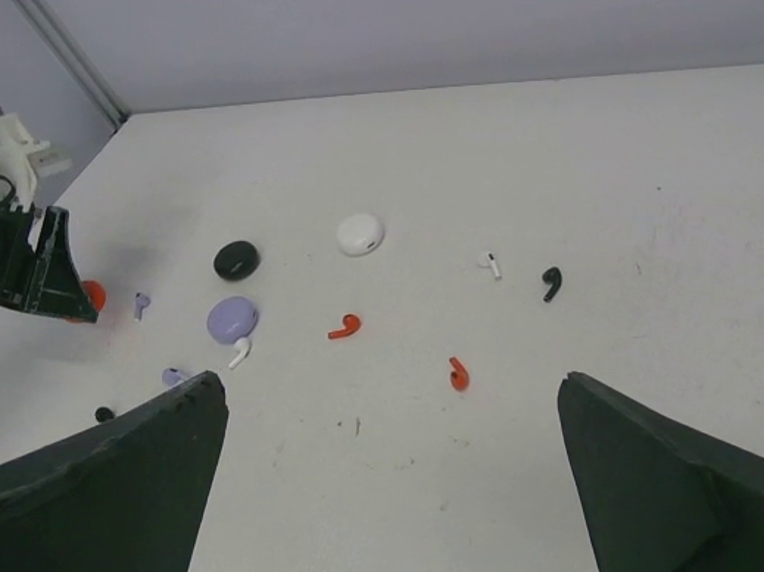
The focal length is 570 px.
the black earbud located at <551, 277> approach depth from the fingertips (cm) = 25.2
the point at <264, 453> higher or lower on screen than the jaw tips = lower
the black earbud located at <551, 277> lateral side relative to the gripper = right
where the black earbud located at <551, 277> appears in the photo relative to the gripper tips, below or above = above
